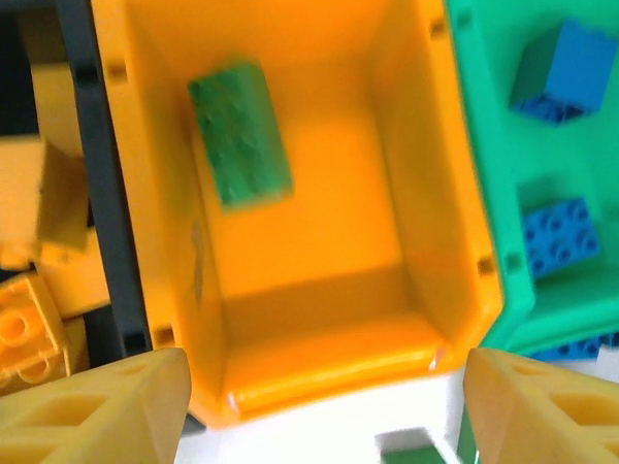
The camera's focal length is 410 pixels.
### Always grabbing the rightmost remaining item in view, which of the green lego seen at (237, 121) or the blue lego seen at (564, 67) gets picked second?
the green lego

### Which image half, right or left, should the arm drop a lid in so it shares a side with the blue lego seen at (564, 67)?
right

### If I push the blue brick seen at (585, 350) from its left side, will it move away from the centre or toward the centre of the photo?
away from the centre

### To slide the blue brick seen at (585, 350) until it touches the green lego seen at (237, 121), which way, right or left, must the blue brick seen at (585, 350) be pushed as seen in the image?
left

